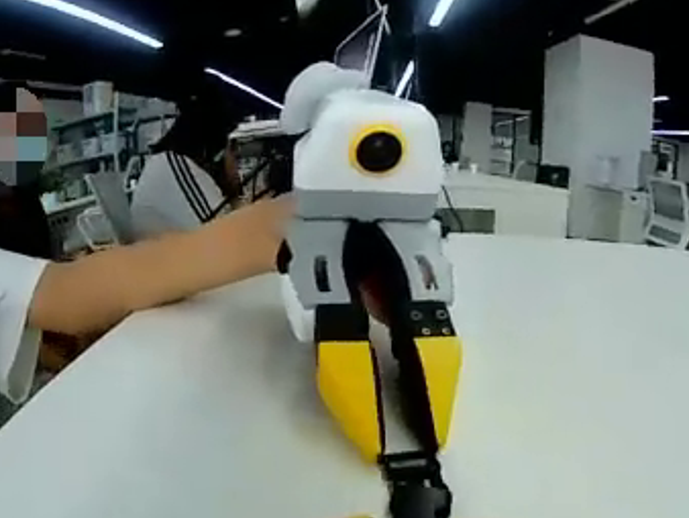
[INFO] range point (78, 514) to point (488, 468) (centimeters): 17.5
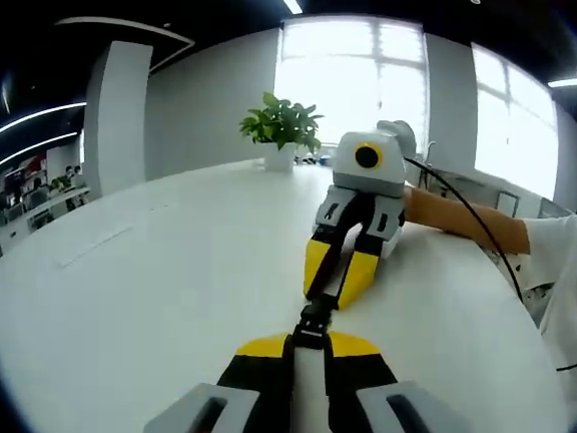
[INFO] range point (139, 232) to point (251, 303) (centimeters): 25.0
